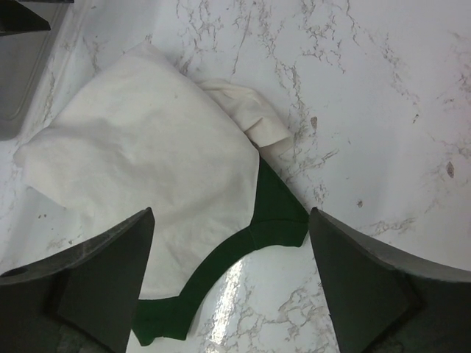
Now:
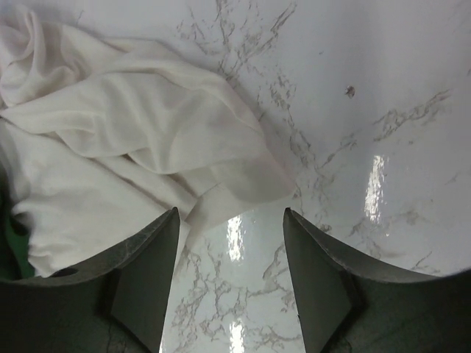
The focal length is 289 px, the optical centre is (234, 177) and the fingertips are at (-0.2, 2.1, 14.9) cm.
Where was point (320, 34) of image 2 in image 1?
[349, 168]
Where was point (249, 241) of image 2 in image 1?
[276, 281]
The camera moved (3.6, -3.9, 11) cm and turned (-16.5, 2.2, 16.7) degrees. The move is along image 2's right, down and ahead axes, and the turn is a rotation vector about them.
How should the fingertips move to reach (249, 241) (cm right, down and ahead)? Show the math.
Match in image 1: (276, 281)
Lens distortion: small
With the camera's turn undone = (276, 281) rotated by (16.5, -2.2, -16.7) degrees = (278, 181)
Disparity in y = 181 - 241 = -60 px
Pixels from centre = 181 - 177 = 4 px
Depth = (focal length * move down - pixels from centre * move ahead) / disparity = (289 * (-3.9) - 4 * 11) / (-60) = (-1127.1 - 44) / (-60) = -1171.1 / (-60) = 19.5 cm
Right of the camera = (x - centre x) * depth / focal length = (249 - 234) * 19.5 / 289 = 1.0 cm
Down from the camera = (y - centre y) * depth / focal length = (241 - 177) * 19.5 / 289 = 4.3 cm
From the fingertips = (right, down, depth) - fingertips = (1.0, 4.3, 19.5) - (-0.2, 2.1, 14.9) = (1.2, 2.2, 4.6) cm
Is that point where the fingertips would close? no
